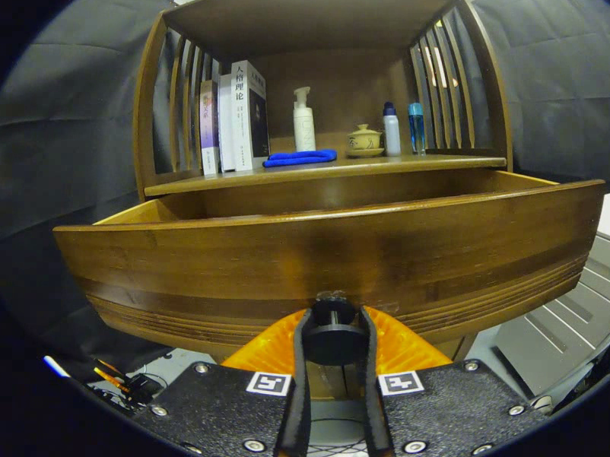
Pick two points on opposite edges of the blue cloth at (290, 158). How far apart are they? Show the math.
Real size ≈ 14.5 cm
Edge pixels: (265, 161), (336, 153)
Apparent size = √((336 - 265)² + (161 - 153)²) = 71 px
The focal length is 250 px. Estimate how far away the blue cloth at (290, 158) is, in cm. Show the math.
Distance = focal length × real size / apparent size = 250 × 14.5 / 71 = 51.1 cm
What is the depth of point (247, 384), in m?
0.058
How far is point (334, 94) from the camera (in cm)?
59.3
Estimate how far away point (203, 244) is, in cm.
12.5
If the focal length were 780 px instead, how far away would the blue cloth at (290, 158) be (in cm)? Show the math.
Distance = focal length × real size / apparent size = 780 × 14.5 / 71 = 159.3 cm
